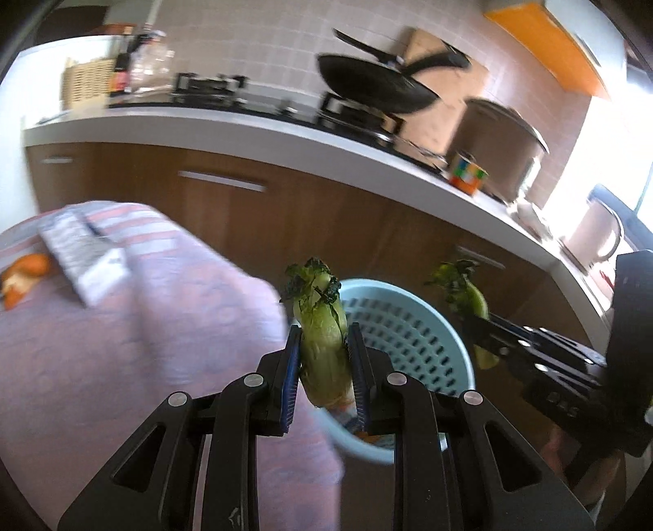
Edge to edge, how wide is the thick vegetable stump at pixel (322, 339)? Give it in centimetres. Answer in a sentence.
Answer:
The width across the thick vegetable stump at pixel (322, 339) works out to 2.1 cm.
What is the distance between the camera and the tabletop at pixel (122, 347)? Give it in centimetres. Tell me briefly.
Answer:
The tabletop at pixel (122, 347) sits 14.5 cm from the camera.
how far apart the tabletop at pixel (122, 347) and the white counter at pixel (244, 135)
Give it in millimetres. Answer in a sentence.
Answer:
The 3D distance between the tabletop at pixel (122, 347) and the white counter at pixel (244, 135) comes to 298 mm.
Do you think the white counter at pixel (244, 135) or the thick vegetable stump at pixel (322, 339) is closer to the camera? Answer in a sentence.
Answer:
For the white counter at pixel (244, 135) versus the thick vegetable stump at pixel (322, 339), closer to the camera is the thick vegetable stump.
